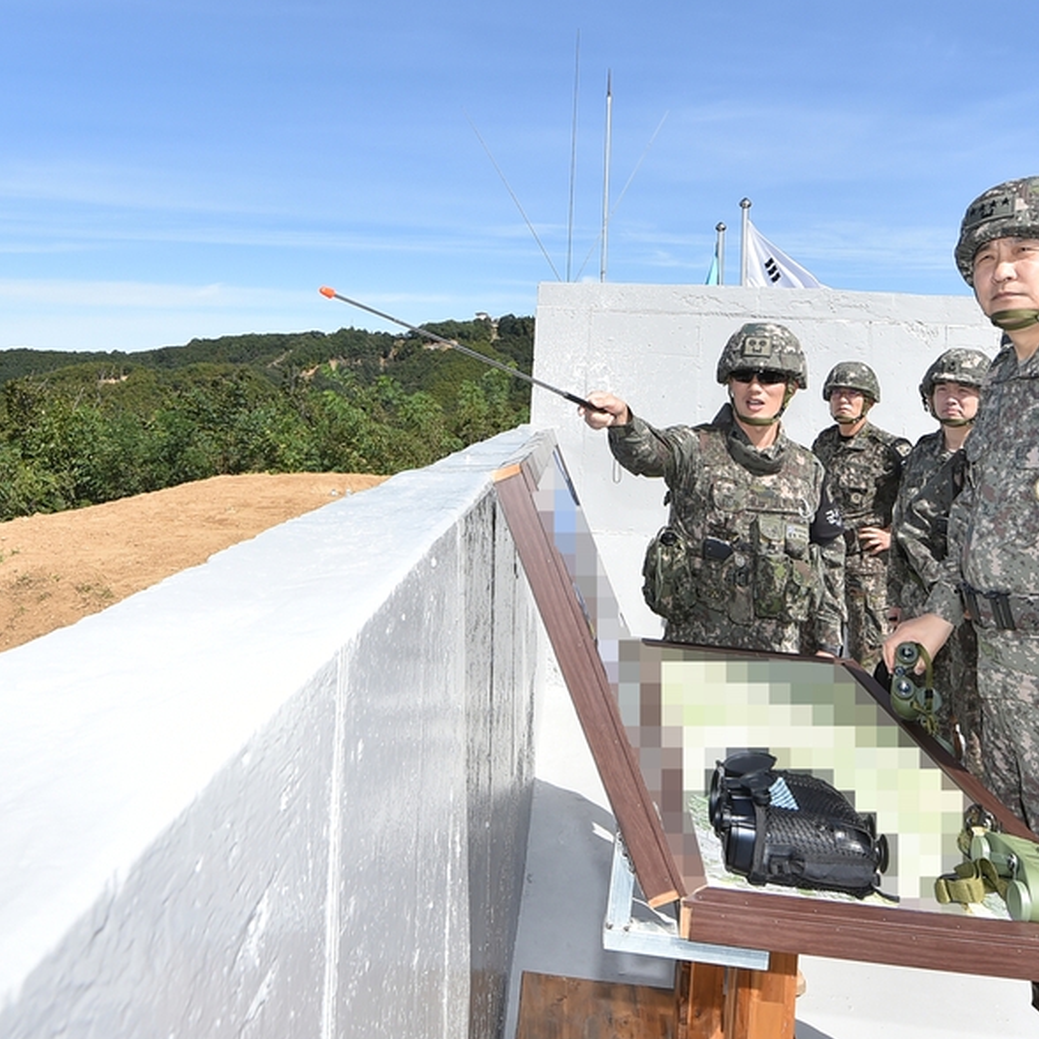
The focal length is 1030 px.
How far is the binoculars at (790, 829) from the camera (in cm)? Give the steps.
Edge pixels: (706, 791), (880, 880)
Actual size ≈ 32.5 cm
Size in pixels = √((880 - 706)² + (880 - 791)²) = 195 px
Distance from the camera = focal length × actual size / size in pixels = 1030 × 32.5 / 195 = 171.7 cm
